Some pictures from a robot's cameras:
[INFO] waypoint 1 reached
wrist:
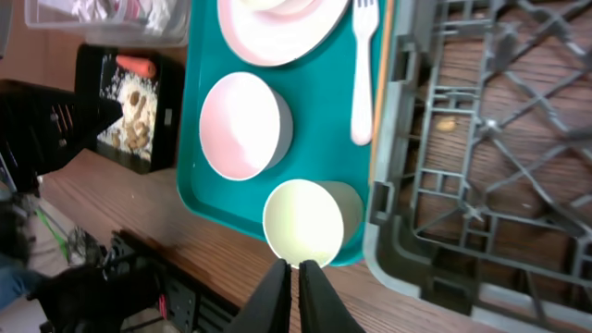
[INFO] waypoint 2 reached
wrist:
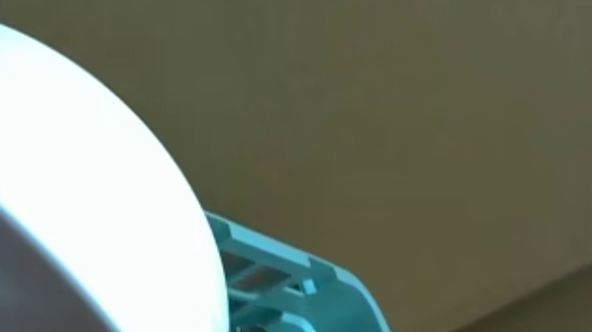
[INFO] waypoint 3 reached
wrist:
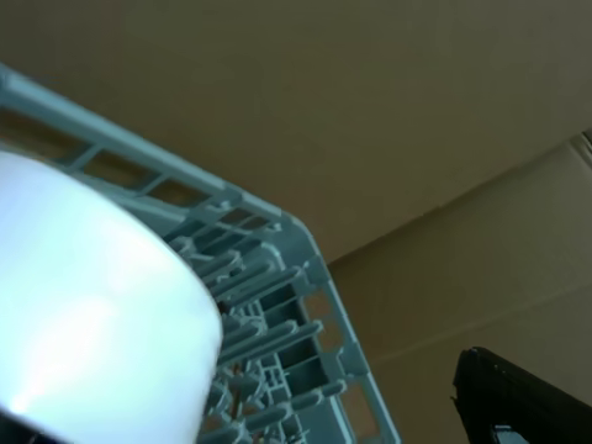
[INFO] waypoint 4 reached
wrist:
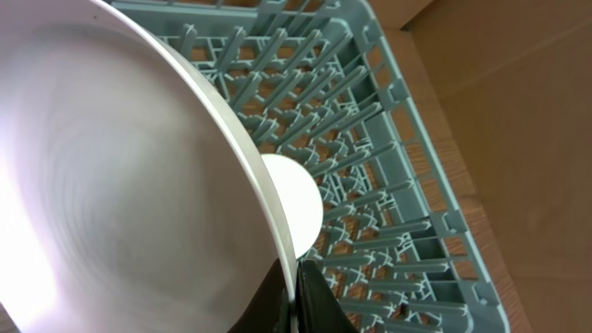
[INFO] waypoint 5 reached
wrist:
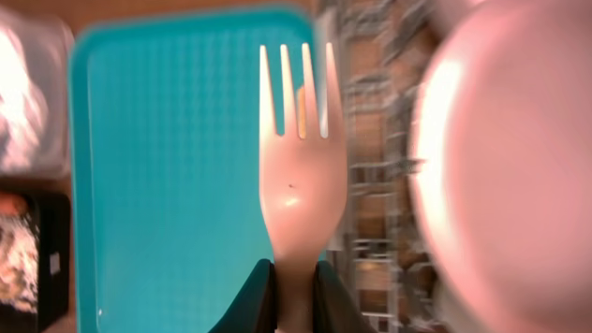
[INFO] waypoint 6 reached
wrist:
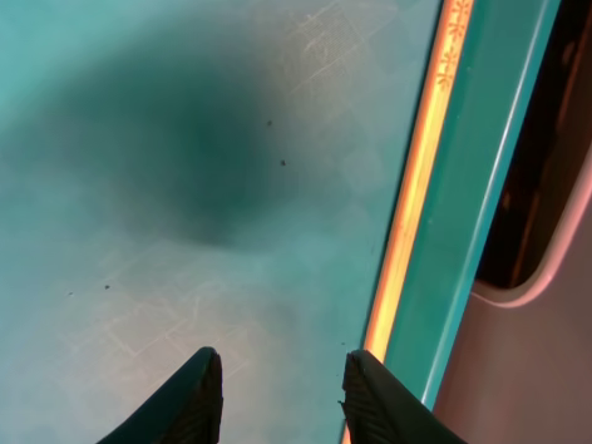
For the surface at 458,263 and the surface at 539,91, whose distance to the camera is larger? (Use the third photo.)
It would be the surface at 458,263.
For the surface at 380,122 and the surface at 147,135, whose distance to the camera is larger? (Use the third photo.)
The surface at 380,122 is the more distant one.
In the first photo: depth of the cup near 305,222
It's 26.1cm away.
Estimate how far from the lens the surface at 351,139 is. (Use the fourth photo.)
Maybe 42.9cm.
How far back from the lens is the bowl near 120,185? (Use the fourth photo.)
The bowl near 120,185 sits about 13.2cm away.
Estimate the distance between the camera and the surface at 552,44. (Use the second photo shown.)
About 32.5cm from the camera.
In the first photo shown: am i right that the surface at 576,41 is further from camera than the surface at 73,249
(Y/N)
N
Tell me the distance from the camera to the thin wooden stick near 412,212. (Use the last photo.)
12.6cm, roughly.
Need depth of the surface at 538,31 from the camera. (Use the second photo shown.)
It's about 31.5cm away.
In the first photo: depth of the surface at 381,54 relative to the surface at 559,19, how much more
Around 9.2cm, I think.
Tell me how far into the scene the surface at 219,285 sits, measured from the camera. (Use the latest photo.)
That's 12.8cm.
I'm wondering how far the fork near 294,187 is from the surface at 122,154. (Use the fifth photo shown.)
My estimate is 34.0cm.
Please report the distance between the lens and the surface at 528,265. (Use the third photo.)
Its depth is about 58.9cm.
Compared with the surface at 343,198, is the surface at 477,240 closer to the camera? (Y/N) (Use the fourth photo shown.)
N
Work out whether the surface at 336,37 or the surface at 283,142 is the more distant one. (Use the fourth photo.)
The surface at 336,37 is more distant.
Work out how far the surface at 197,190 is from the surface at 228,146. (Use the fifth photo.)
About 6.2cm.
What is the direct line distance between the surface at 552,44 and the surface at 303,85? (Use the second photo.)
About 13.1cm.
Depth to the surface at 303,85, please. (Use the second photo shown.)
It's about 30.0cm away.
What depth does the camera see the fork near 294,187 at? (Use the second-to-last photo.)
9.4cm or so.
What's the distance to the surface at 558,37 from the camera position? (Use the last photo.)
That's 12.3cm.
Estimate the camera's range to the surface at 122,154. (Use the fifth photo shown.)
Looks like 36.2cm.
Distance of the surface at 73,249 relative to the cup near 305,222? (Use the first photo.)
Roughly 300.0cm.
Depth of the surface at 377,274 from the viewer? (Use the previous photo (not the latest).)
Maybe 29.5cm.
